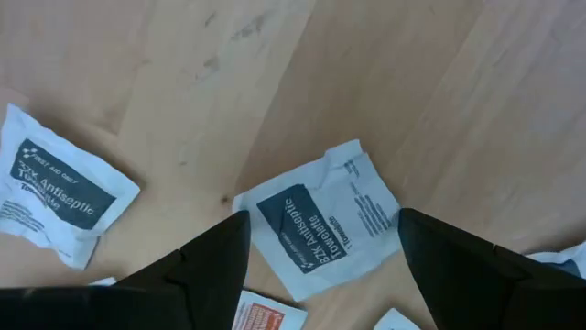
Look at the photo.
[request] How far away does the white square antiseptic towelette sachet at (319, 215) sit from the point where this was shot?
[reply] About 11.3 cm from the camera.
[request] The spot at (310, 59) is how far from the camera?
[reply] Roughly 9.6 cm.
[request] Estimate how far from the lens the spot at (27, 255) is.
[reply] Roughly 12.9 cm from the viewpoint.
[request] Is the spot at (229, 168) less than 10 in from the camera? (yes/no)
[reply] Yes.
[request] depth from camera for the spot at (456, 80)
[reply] I'd say 9.5 cm.
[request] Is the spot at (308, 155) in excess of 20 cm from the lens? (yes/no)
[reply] No.
